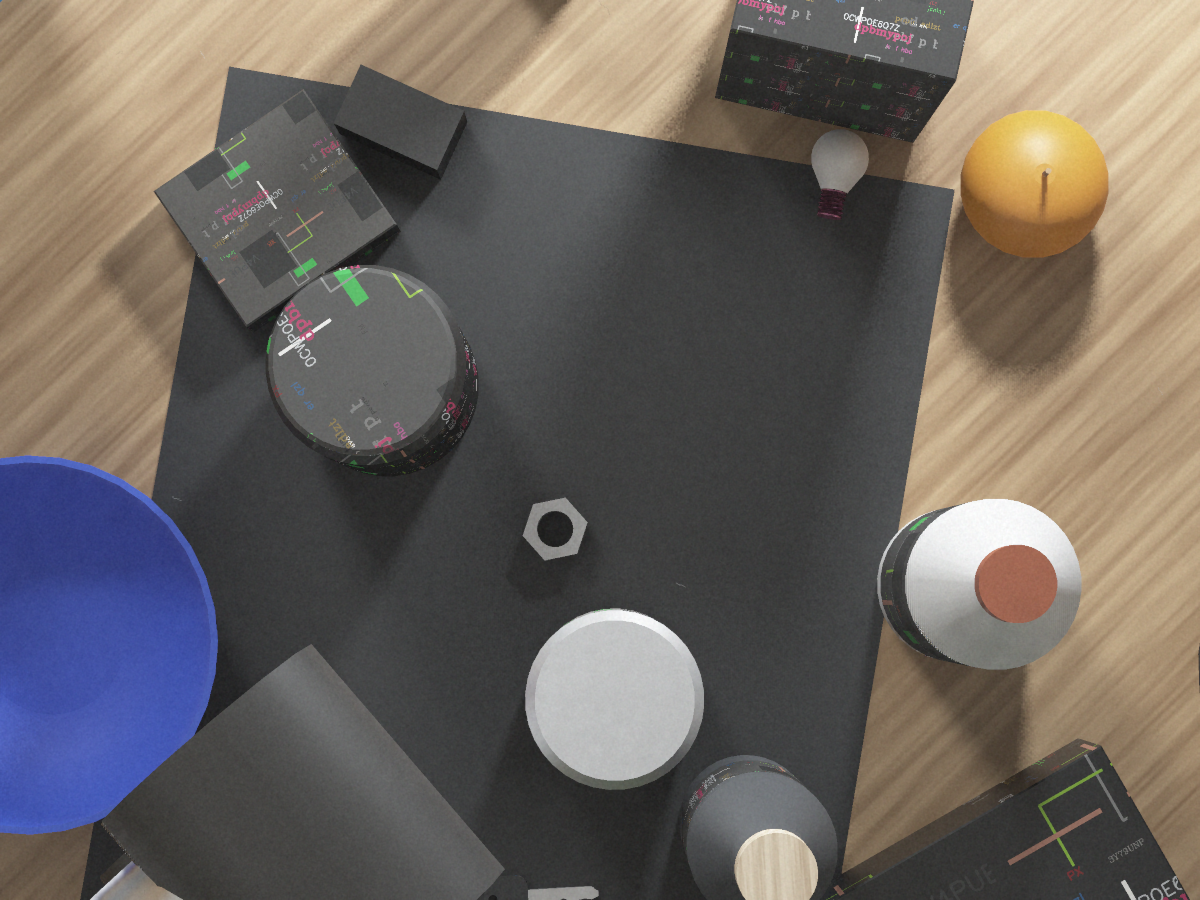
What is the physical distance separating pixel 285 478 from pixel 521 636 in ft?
0.422

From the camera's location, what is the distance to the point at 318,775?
76.9 centimetres

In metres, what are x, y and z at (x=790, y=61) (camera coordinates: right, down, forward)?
(0.079, -0.160, 1.161)

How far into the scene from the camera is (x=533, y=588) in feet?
4.171

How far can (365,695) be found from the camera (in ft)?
4.164

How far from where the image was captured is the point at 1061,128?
1229 millimetres

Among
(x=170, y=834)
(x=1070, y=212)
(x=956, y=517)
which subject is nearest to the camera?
(x=170, y=834)

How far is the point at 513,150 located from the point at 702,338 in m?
0.121

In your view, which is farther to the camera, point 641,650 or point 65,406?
point 65,406

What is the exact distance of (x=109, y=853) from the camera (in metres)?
1.266

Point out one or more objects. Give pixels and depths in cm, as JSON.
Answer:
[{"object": "block", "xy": [400, 121], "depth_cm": 125.1}, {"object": "bulb", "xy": [838, 168], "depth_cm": 125.6}]

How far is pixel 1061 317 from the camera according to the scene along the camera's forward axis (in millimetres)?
1278

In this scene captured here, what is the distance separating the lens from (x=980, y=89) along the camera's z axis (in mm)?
1283

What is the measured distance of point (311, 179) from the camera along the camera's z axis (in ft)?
4.113

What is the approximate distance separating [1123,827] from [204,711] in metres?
0.397

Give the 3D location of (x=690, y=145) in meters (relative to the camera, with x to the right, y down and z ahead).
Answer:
(0.041, -0.139, 1.281)

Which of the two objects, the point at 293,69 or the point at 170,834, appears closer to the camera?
the point at 170,834

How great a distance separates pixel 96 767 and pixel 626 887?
242 mm
